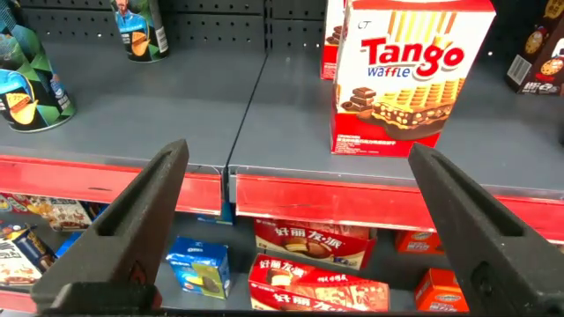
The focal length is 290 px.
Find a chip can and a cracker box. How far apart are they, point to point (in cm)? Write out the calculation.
Chip can: pixel (134, 18), depth ≈ 41.3 cm
Cracker box: pixel (411, 40), depth ≈ 21.4 cm
Offset across the image ≈ 32.8 cm
Depth offset = 41.3 - 21.4 = 19.9 cm
Distance = √(offset across the image² + depth offset²) = √(32.8² + 19.9²) = 38.4 cm
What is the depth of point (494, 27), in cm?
43.9
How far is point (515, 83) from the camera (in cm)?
38.6
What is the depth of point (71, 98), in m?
0.374
